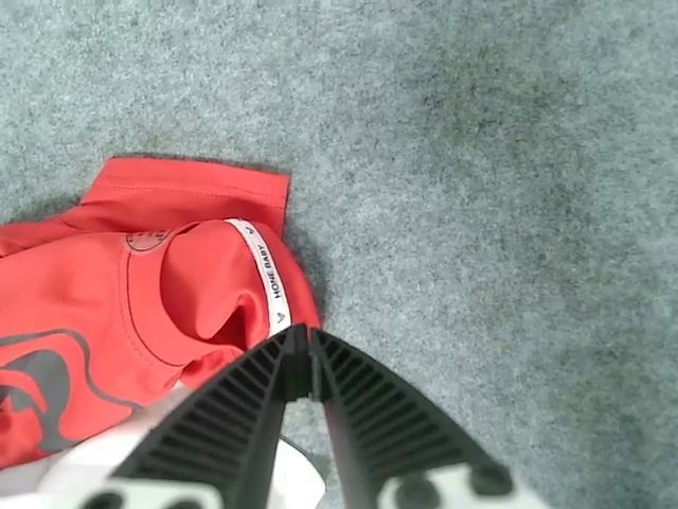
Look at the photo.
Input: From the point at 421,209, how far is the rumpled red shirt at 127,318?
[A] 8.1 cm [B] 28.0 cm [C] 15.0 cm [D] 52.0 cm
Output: [C]
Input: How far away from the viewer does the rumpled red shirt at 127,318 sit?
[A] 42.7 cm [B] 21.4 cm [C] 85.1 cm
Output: [B]
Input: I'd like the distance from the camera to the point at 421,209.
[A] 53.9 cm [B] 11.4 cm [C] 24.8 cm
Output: [C]
